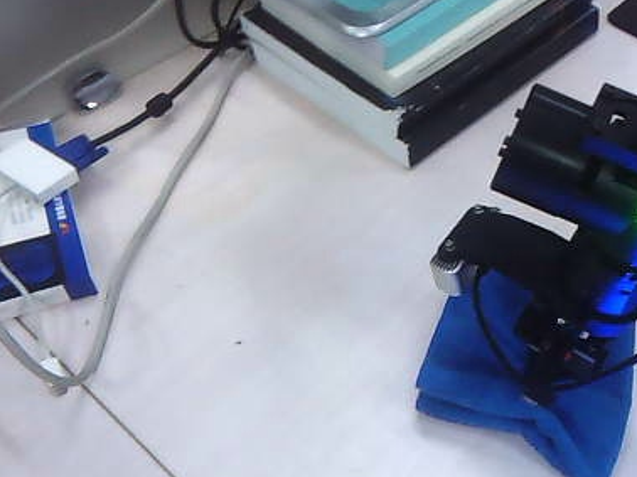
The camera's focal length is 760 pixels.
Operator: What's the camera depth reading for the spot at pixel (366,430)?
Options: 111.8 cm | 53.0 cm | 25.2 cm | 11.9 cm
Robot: 53.0 cm
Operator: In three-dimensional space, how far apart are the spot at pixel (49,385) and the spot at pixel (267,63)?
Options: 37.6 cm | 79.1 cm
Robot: 37.6 cm
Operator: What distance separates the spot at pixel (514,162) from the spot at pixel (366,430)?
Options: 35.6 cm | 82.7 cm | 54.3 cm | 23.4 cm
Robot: 23.4 cm
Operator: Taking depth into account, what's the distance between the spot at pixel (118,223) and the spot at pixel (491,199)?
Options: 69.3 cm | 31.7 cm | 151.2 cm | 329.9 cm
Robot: 31.7 cm
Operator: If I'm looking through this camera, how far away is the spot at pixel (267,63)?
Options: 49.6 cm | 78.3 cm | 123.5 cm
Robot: 78.3 cm
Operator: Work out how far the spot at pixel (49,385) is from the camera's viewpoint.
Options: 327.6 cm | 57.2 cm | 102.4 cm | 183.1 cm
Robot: 57.2 cm
